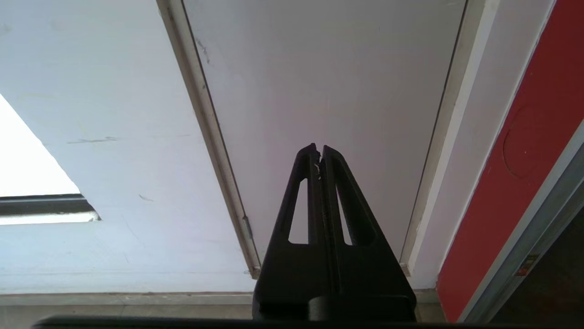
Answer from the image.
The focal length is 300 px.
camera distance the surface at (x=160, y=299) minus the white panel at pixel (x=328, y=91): 55 centimetres
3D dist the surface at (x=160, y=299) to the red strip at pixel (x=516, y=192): 126 centimetres
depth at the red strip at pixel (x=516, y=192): 59 centimetres
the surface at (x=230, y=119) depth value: 69 centimetres
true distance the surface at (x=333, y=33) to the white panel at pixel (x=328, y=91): 12 centimetres
